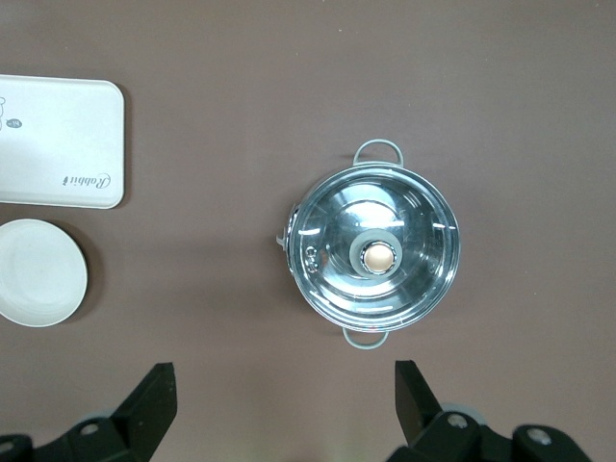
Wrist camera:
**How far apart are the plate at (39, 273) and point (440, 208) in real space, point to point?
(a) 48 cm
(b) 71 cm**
(b)

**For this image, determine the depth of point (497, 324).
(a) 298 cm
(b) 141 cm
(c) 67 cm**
(c)

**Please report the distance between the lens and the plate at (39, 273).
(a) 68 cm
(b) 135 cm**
(a)

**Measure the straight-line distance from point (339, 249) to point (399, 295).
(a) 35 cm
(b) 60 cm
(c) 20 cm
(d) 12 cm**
(d)

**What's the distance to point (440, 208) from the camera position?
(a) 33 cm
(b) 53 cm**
(b)

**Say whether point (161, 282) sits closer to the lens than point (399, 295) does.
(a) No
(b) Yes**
(a)

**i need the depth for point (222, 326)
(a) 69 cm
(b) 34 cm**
(a)

